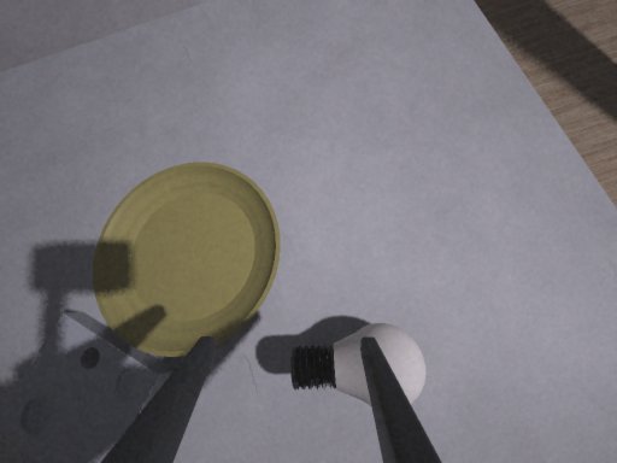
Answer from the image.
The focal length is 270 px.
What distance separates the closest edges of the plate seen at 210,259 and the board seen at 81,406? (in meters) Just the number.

0.005

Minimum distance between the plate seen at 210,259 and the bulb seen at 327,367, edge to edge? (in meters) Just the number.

0.036

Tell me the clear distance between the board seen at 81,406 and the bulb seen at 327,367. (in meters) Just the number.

0.095

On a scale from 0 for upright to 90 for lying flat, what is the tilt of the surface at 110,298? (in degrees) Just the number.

56

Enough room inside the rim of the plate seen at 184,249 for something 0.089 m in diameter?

yep

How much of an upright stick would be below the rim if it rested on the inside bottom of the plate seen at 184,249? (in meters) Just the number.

0.011

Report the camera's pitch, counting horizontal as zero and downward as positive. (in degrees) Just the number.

73

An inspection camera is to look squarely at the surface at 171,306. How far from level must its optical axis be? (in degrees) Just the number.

90

